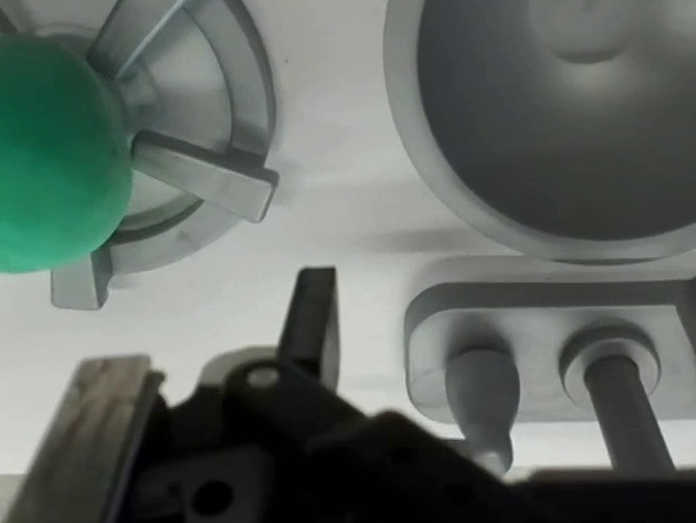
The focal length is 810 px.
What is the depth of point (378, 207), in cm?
28.9
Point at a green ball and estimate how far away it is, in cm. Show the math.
Position in the image: (21, 157)
Endpoints: (19, 35), (19, 272)
Size in the image = 272 - 35 = 237 px
Real size: about 6.4 cm
Distance from the camera = focal length * real size / size in the image = 810 * 6.4 / 237 = 21.9 cm
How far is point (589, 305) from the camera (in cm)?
29.1
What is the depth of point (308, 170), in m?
0.282
